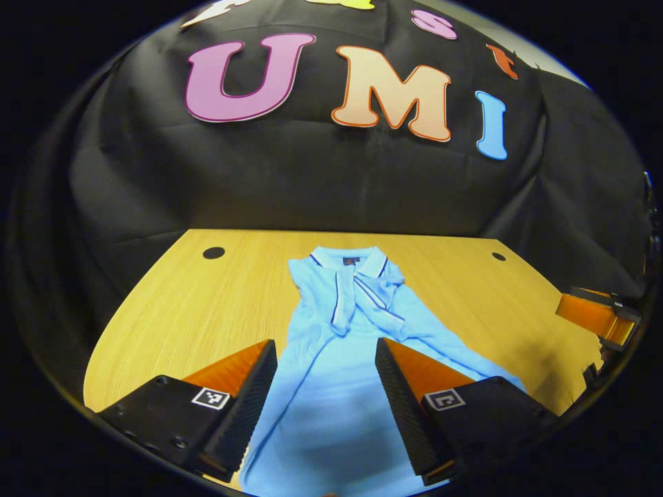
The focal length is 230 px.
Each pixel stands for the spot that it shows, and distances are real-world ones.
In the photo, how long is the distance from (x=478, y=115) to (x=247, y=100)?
1.953 ft

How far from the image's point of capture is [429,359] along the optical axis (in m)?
0.104

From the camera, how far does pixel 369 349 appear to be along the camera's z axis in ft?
0.845

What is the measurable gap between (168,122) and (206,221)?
1.086 feet

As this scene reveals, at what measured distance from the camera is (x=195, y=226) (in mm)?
540

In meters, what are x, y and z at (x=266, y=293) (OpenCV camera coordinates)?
(-0.109, 0.084, 0.349)

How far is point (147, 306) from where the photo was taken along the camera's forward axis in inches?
10.61

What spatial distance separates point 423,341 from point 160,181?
0.685 metres

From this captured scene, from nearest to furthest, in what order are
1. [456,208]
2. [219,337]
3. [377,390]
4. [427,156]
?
[377,390] → [219,337] → [427,156] → [456,208]

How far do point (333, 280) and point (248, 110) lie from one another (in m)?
0.440

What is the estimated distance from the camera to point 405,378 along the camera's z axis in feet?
0.288

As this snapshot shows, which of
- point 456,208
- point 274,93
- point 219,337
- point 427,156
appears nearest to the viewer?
point 219,337

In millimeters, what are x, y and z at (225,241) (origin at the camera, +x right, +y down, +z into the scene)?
(-258, -21, 495)

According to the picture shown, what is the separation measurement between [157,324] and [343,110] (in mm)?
579

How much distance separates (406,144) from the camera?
45.6 centimetres

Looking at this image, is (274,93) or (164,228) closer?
(274,93)

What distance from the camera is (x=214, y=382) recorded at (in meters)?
0.076

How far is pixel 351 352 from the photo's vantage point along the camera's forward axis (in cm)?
25.2

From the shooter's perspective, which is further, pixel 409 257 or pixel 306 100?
pixel 409 257

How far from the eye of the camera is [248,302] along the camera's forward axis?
323 mm

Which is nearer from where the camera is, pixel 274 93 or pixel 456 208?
pixel 274 93

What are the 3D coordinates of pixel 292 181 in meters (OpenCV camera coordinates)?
(-0.093, -0.180, 0.498)

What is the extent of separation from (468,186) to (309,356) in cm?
64.0
